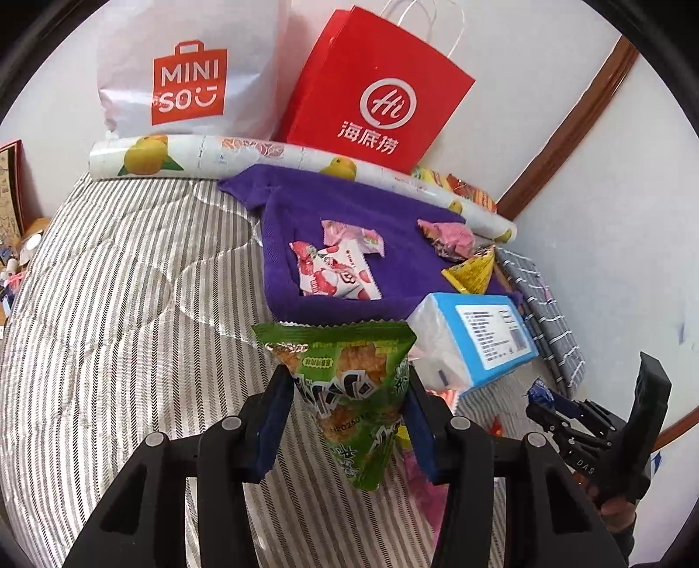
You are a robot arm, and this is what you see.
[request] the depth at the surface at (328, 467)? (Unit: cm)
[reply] 15.4 cm
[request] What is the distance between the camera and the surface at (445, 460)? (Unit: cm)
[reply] 6.2 cm
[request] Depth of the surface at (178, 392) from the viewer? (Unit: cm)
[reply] 14.1 cm
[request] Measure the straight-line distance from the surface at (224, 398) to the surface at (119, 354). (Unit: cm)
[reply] 8.3 cm
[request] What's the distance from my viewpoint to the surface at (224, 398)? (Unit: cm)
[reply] 15.6 cm
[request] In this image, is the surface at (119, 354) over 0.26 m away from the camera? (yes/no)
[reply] No
